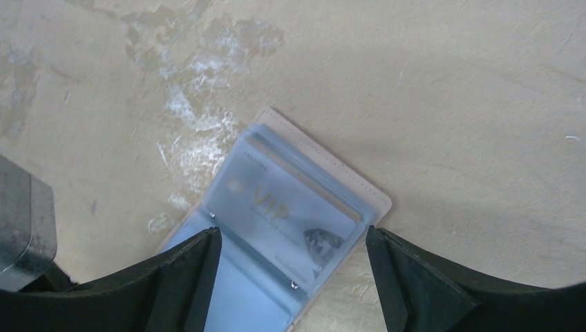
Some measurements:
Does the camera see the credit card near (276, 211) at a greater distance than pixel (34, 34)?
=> no
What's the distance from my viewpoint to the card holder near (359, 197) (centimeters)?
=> 19.0 cm
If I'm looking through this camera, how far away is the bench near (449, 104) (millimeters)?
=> 179 mm
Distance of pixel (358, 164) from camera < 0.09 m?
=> no
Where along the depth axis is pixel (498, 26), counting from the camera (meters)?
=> 0.174 m
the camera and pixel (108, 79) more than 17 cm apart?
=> yes
